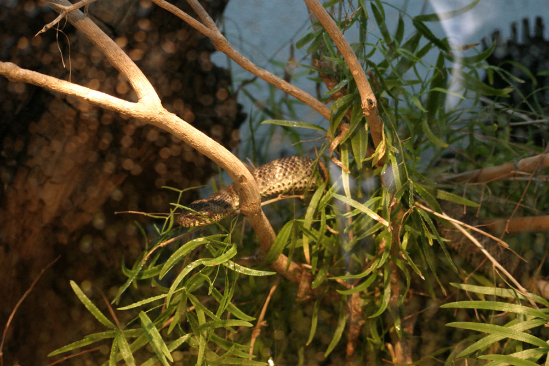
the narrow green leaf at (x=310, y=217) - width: 0.9 centimeters.
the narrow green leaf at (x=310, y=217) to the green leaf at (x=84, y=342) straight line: 28.0 centimeters.
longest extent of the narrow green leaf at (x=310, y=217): 9.2 centimeters.
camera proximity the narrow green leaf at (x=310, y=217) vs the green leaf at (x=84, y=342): The green leaf.
